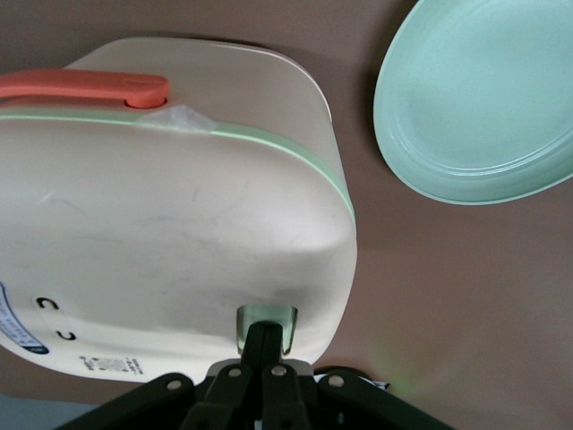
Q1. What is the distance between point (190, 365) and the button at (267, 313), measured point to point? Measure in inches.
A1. approx. 2.5 inches

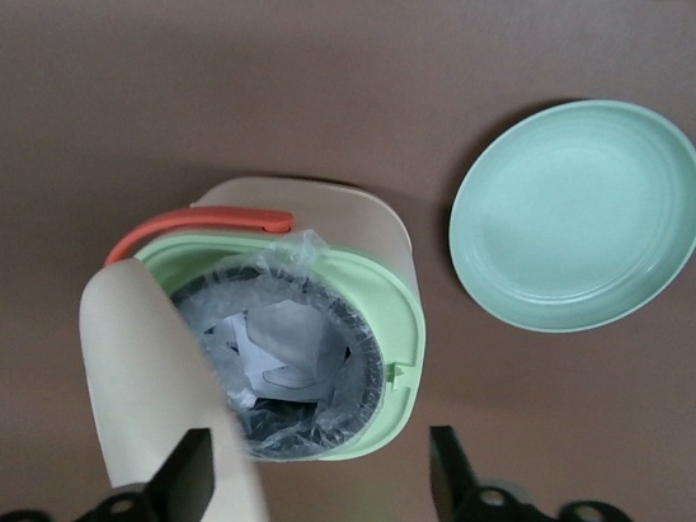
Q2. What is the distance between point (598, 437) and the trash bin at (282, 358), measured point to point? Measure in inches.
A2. approx. 15.4 inches

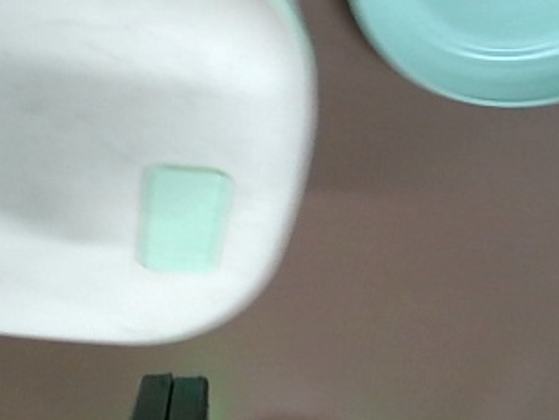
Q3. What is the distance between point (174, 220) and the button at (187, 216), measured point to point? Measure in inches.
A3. approx. 0.2 inches

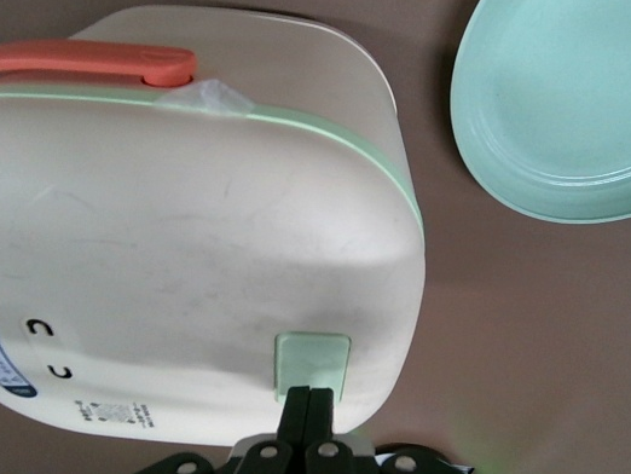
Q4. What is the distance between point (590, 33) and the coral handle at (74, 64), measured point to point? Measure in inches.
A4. approx. 10.2 inches

